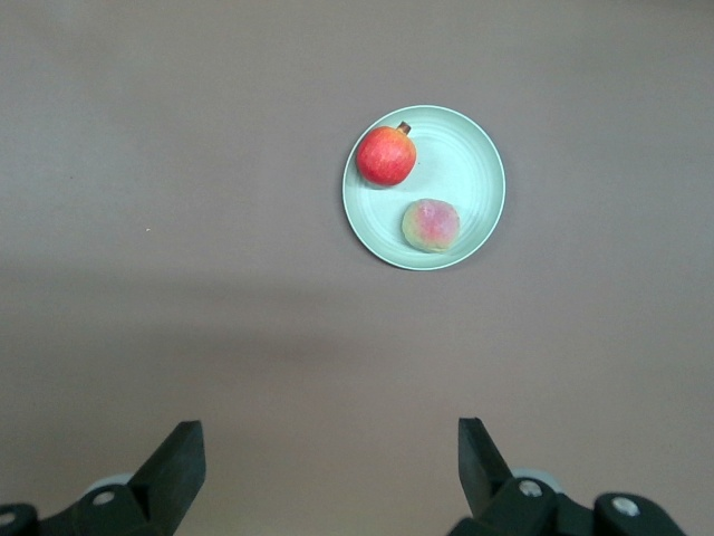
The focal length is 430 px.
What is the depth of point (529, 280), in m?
0.629
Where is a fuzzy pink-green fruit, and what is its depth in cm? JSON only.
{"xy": [430, 223], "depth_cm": 55.3}
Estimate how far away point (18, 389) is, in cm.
63.6
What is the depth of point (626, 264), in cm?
62.8
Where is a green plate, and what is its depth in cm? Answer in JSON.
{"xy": [457, 170], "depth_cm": 61.0}
